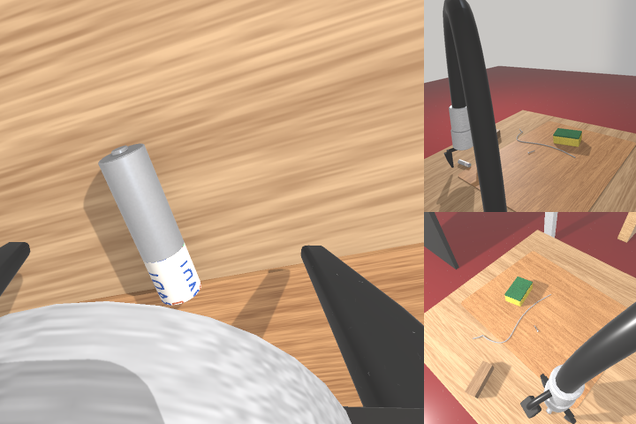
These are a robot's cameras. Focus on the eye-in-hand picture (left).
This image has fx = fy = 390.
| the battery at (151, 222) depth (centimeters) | 11.2 |
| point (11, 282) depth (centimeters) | 13.7 |
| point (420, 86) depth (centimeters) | 11.1 |
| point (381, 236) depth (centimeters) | 13.0 |
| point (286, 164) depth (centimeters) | 12.0 |
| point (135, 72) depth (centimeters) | 10.9 |
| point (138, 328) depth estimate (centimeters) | 4.0 |
